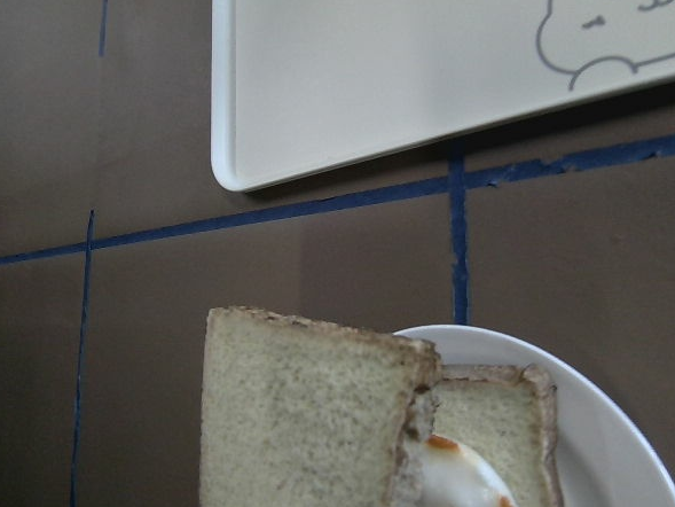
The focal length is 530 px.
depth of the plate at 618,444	21.7 centimetres
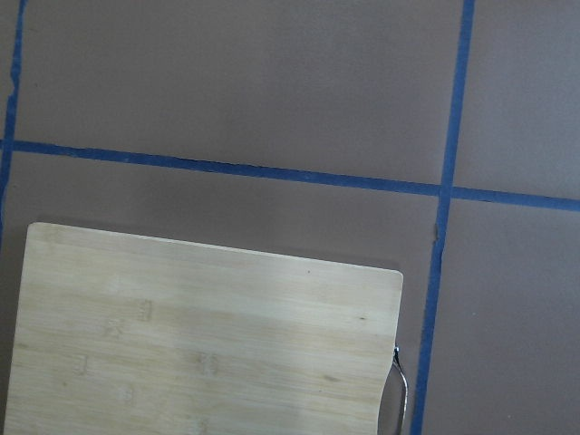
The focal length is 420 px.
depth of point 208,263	36.7 centimetres
